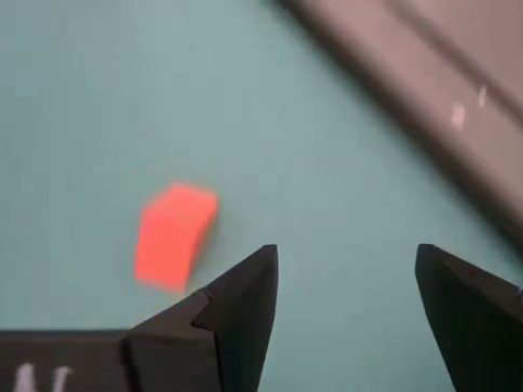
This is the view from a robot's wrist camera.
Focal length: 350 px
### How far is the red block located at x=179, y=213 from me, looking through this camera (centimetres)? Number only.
19.1

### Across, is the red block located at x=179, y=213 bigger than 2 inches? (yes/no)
No

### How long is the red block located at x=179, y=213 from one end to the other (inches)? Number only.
2.3

